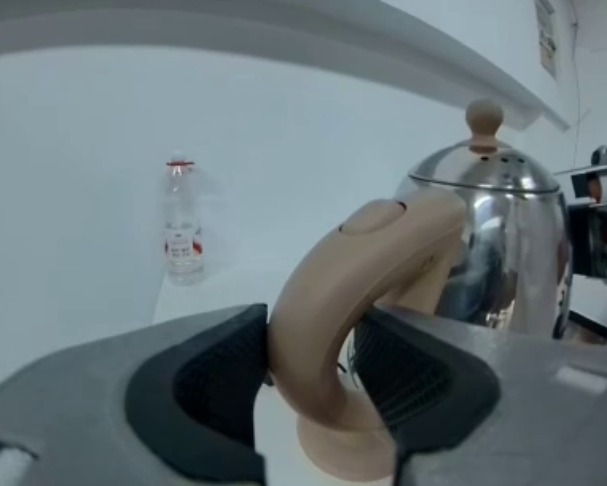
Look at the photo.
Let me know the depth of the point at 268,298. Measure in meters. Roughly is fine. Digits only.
0.54
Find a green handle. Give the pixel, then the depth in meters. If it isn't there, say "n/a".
n/a
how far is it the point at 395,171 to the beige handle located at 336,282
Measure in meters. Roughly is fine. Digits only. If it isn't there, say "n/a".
0.77
